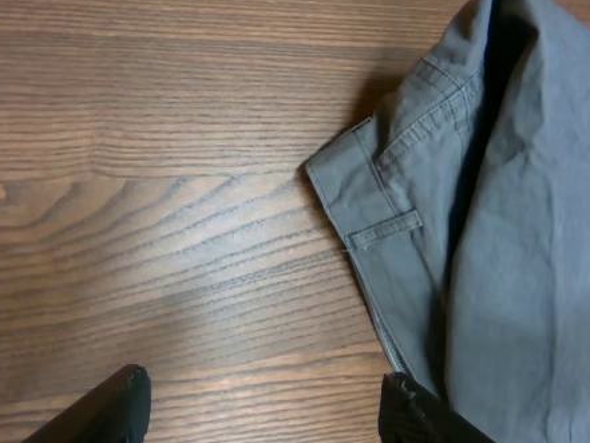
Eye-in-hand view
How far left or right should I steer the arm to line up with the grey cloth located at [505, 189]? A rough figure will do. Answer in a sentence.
The lateral offset of the grey cloth located at [505, 189] from the gripper fingertips is 0.13 m to the right.
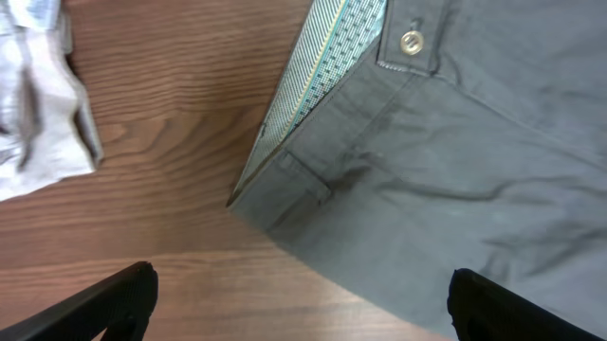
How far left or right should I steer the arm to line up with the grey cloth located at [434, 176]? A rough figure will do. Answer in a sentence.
The lateral offset of the grey cloth located at [434, 176] from the gripper fingertips is 0.11 m to the right.
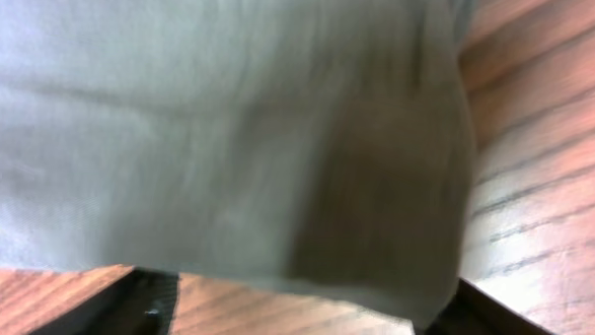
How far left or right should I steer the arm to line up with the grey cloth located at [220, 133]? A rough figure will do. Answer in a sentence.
The lateral offset of the grey cloth located at [220, 133] from the gripper fingertips is 0.02 m to the left.
